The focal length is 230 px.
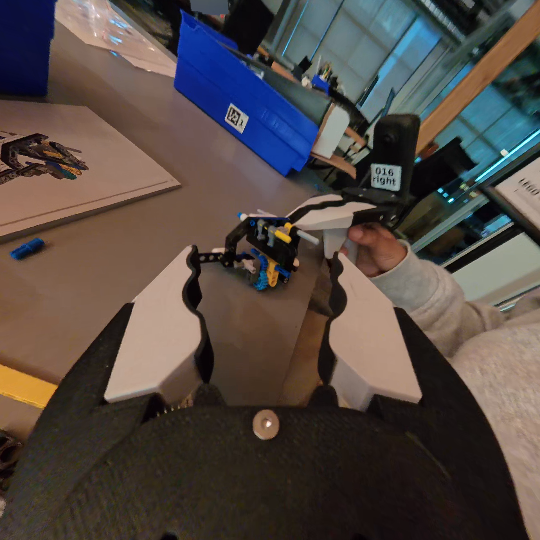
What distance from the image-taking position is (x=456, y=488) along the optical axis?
0.145 feet

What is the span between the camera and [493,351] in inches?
7.23

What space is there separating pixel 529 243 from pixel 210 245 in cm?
297.7

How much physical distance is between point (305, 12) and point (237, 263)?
748.3cm

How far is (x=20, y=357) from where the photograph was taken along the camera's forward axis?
0.344 feet

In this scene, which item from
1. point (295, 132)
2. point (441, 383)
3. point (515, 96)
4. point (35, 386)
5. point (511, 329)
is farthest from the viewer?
point (515, 96)

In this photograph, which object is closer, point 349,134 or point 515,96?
point 349,134

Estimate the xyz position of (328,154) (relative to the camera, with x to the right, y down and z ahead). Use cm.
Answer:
(11.9, -23.5, 46.0)

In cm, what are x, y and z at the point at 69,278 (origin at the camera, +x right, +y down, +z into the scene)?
(-12.0, 0.5, 13.6)

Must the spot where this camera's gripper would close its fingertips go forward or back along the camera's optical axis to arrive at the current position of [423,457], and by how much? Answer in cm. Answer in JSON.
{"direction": "back", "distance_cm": 10.7}

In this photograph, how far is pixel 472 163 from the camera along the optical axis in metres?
1.41

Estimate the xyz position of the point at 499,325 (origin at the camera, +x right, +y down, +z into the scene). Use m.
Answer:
(0.264, 0.063, 0.260)

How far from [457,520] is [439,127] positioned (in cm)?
298.6

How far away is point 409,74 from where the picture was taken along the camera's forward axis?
4946mm

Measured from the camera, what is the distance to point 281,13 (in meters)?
4.76

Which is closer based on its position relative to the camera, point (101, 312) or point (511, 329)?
point (101, 312)

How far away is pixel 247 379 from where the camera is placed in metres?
0.16

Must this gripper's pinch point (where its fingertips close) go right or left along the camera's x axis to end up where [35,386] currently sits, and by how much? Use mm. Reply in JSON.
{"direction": "left", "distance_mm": 100}

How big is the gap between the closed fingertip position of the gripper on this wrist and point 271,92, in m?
0.35

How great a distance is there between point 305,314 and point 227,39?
0.60 meters

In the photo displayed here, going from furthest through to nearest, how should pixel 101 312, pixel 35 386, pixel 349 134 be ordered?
pixel 349 134 → pixel 101 312 → pixel 35 386

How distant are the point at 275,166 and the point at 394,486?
471 millimetres

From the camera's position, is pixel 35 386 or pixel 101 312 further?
pixel 101 312

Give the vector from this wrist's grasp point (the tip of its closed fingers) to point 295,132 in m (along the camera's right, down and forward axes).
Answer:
(0.044, -0.225, 0.242)

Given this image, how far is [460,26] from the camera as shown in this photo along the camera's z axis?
149.18 inches

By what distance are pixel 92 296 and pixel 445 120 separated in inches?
117.83

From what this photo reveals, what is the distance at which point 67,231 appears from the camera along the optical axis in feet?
0.50
